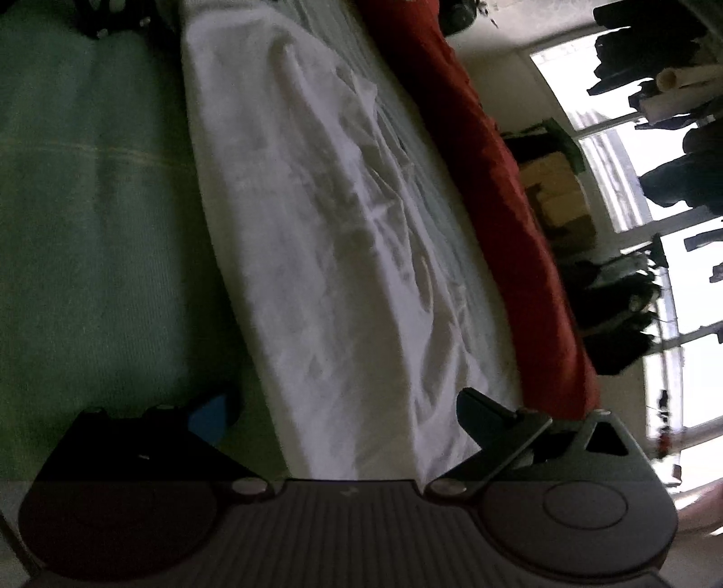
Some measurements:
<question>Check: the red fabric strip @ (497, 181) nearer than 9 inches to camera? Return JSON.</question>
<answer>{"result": false}</answer>
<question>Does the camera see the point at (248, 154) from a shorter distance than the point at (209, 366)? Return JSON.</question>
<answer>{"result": false}</answer>
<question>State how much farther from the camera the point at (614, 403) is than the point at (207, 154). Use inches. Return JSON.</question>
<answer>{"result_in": 55.3}</answer>
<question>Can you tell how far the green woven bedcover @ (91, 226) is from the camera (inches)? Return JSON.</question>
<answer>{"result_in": 3.8}</answer>
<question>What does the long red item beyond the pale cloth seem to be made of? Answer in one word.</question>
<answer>Fabric</answer>
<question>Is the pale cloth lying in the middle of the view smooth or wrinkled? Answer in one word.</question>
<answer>Wrinkled</answer>
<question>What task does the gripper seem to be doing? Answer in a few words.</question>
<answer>Handling or folding a pale cloth</answer>
